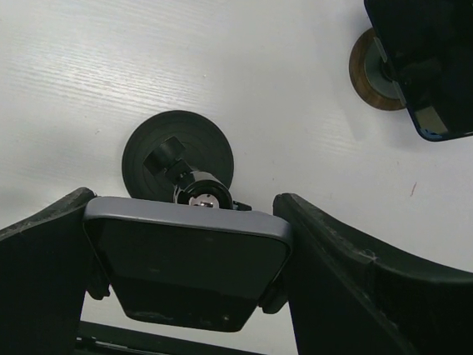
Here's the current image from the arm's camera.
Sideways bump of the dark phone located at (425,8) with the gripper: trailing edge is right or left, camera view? left
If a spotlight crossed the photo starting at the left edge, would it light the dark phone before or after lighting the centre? after
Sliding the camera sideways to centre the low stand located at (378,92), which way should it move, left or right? right
